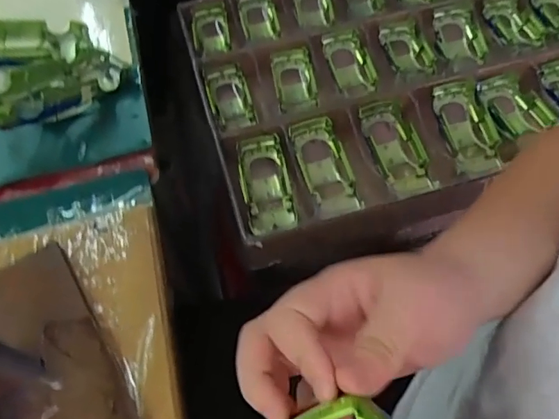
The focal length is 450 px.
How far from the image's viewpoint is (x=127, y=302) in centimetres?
30.5

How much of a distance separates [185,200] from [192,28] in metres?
0.461

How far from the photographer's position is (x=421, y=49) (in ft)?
2.061

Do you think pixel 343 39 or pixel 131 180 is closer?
pixel 131 180

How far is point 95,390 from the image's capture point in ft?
0.872

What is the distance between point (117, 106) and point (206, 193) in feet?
2.084

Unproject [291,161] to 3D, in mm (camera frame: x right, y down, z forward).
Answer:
(13, -56, 530)

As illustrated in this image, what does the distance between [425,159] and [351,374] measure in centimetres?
37.3

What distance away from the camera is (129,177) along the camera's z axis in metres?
0.368

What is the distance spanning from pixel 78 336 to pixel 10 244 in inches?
4.20

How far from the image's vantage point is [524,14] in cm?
63.4

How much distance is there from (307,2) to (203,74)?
0.776 feet

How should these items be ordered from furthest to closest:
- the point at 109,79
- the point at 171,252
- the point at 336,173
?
the point at 171,252
the point at 336,173
the point at 109,79

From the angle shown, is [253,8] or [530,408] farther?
[253,8]

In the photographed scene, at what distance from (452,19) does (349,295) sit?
22.59 inches

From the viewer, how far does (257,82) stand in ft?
2.062

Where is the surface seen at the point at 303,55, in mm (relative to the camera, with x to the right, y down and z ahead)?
(34, -216, 631)

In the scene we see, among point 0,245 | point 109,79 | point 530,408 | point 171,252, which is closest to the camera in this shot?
point 530,408

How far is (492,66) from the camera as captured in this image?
1.882ft

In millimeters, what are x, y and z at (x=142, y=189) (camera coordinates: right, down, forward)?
(-111, -16, 365)

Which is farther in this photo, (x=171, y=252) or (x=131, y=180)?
(x=171, y=252)

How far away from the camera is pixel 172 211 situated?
3.457ft

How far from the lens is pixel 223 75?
63.0 cm
